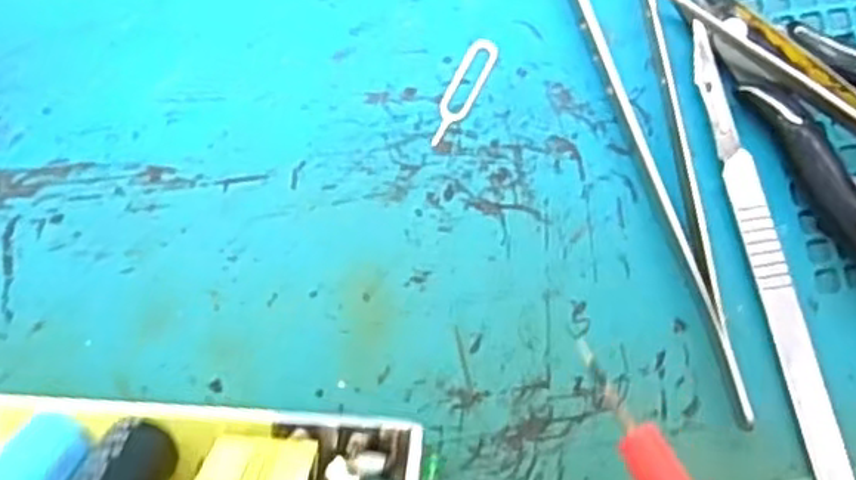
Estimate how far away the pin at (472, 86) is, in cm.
24.5
